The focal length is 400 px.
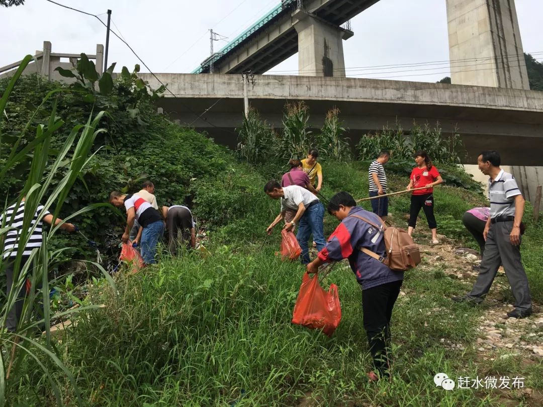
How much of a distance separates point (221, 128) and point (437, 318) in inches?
518

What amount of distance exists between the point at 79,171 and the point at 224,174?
7041 millimetres

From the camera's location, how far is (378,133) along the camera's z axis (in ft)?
54.9

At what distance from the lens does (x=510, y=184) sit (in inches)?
169

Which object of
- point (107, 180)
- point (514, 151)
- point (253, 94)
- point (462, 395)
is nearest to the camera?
point (462, 395)

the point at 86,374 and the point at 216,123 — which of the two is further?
the point at 216,123

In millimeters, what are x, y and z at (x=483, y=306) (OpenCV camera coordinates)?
(2425, 1180, 4574)

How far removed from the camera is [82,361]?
8.83 feet

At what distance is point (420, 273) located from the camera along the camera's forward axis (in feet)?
18.7

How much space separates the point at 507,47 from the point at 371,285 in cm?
2139

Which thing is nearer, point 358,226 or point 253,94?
point 358,226

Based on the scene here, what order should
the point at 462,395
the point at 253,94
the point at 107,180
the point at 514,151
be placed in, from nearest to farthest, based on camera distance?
the point at 462,395 → the point at 107,180 → the point at 253,94 → the point at 514,151

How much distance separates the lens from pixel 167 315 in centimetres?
305

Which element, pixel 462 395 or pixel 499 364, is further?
pixel 499 364

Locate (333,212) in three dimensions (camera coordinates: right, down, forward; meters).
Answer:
(0.52, 0.08, 3.36)

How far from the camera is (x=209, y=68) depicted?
39.9 m

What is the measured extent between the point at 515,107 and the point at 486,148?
3.71m

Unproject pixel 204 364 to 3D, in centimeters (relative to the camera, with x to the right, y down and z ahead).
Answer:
(-47, 113, 282)

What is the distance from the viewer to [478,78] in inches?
768

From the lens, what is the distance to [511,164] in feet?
74.1

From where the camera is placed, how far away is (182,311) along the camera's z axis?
317 cm

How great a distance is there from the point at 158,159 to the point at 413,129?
410 inches

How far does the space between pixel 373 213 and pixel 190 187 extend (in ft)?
17.8
